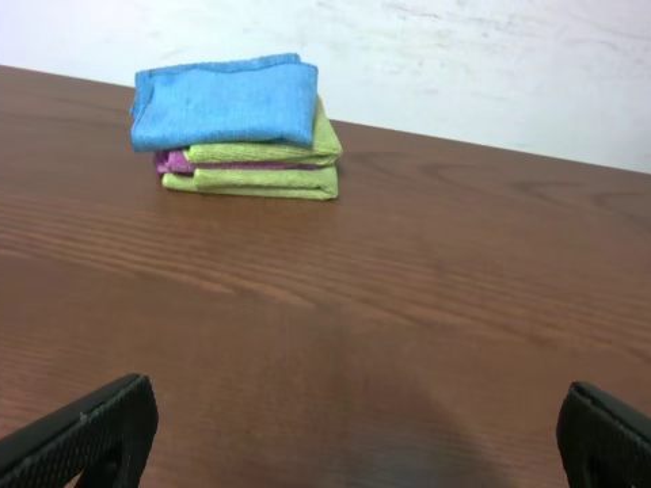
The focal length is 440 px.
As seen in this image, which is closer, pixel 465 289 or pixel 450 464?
pixel 450 464

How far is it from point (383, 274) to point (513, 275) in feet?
0.388

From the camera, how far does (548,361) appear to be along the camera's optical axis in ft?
1.003

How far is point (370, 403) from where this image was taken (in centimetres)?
27.1

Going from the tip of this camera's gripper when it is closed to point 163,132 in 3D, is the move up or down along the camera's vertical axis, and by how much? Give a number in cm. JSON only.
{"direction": "up", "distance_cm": 13.2}

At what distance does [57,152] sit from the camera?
18.76 inches

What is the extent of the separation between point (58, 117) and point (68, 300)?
0.325 meters

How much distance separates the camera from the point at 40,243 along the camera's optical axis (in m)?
0.364

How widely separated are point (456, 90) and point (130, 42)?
0.452 metres

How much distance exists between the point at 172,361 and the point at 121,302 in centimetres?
6.7

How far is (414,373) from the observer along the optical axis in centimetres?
29.0

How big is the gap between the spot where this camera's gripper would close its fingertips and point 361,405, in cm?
18.7

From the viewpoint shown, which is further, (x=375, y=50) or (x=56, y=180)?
(x=375, y=50)

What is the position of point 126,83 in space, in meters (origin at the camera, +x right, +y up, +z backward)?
(-0.286, 0.233, -0.655)

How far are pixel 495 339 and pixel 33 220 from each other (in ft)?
1.273

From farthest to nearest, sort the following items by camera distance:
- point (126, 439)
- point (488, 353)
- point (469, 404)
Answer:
point (488, 353), point (469, 404), point (126, 439)

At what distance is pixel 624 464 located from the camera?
7.0 centimetres

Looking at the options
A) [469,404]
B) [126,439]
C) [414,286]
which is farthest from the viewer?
[414,286]

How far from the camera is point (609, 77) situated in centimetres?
54.8

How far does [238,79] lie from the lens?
1.423 feet

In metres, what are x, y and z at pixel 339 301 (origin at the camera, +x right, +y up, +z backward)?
(0.012, -0.044, -0.338)

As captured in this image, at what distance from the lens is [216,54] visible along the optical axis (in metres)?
0.613

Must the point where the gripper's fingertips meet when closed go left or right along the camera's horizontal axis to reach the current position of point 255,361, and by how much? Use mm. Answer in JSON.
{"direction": "left", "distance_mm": 50}

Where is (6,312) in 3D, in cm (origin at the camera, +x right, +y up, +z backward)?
(-21.2, -4.6, -30.6)

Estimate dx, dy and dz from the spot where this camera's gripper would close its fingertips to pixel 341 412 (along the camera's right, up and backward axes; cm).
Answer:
(0.4, -6.8, -17.0)

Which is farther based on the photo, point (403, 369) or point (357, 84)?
point (357, 84)

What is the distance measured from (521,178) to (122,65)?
56.6 centimetres
